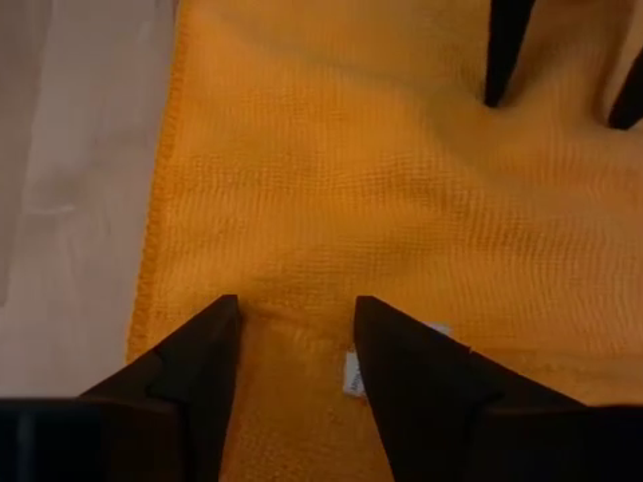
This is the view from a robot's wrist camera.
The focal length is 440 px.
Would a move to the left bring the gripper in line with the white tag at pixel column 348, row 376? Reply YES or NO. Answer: NO.
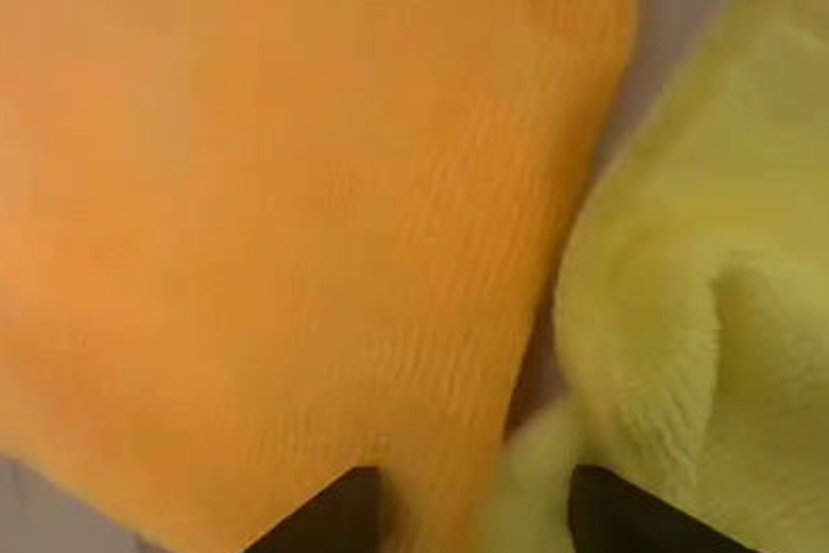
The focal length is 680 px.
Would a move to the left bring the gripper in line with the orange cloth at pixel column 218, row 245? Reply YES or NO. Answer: YES.
